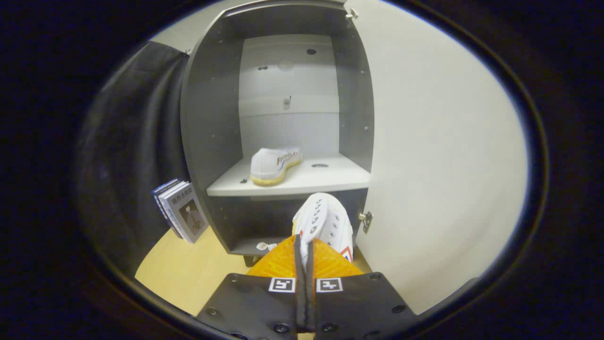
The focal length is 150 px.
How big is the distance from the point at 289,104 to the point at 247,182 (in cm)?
32.1

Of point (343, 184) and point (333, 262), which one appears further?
point (343, 184)

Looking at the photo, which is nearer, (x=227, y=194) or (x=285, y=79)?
(x=227, y=194)

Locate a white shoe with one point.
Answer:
(325, 222)

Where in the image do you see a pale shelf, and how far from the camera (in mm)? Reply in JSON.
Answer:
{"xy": [321, 179], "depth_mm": 297}

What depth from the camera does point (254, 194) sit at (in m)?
0.276

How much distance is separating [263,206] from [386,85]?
540 mm

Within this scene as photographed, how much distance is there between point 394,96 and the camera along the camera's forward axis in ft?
0.568

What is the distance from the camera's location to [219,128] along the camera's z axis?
0.309 meters

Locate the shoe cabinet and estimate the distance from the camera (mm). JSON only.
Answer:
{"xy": [212, 141], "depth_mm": 284}

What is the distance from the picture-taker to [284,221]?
0.458 metres

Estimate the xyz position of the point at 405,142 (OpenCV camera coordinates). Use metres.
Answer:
(0.137, -0.053, 0.177)

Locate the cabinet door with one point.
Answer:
(439,156)

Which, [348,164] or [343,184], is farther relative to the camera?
[348,164]

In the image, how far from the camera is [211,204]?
0.276 m

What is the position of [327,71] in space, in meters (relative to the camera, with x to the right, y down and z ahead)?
(0.074, -0.407, 0.406)

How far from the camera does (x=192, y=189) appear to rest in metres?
0.493

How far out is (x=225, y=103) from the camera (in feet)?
1.078

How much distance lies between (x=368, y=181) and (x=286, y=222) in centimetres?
29.2

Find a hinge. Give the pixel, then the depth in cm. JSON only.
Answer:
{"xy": [365, 219], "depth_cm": 30.4}

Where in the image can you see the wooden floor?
(188, 274)

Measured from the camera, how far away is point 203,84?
202 mm

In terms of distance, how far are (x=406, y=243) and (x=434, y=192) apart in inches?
4.10
